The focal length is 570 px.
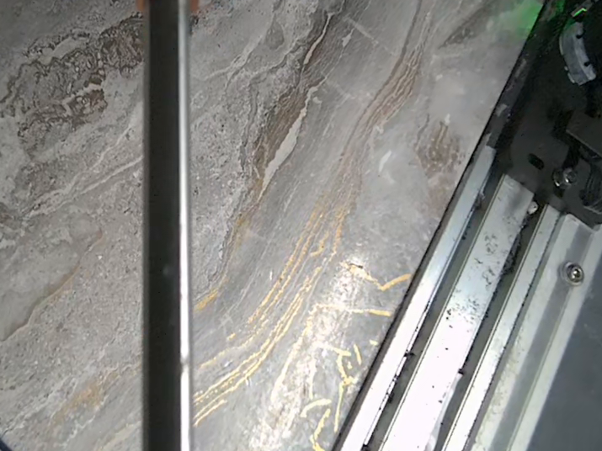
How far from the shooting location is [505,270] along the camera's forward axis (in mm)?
353

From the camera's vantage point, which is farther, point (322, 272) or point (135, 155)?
point (322, 272)

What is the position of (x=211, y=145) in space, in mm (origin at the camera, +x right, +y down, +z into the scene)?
(-50, -40, 297)

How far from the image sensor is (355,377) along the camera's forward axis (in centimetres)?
30.1

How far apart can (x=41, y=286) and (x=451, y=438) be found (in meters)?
0.220

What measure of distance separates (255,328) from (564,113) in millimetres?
217

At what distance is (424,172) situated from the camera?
342 mm

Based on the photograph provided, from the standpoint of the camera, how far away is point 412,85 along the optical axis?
35.1 centimetres

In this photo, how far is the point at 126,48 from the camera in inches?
11.41

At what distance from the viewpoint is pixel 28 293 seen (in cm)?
24.6

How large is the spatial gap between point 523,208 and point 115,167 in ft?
0.765

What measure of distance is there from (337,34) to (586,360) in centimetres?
21.7

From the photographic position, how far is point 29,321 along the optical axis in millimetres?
244

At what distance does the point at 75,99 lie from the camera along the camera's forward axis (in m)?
0.274

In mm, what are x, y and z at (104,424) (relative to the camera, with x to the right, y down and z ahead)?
(-92, 87, 249)

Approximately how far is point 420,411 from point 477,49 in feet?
0.668

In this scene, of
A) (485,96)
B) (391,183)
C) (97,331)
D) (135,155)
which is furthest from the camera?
(485,96)

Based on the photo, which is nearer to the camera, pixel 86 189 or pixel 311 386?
pixel 86 189

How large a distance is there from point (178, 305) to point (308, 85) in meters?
0.258

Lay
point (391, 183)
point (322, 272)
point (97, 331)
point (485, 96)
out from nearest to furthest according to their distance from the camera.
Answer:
point (97, 331) → point (322, 272) → point (391, 183) → point (485, 96)

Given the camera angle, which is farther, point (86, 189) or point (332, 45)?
point (332, 45)

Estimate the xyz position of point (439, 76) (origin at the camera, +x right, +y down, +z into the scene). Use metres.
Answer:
(0.075, -0.082, 0.359)

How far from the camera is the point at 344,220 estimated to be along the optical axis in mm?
317
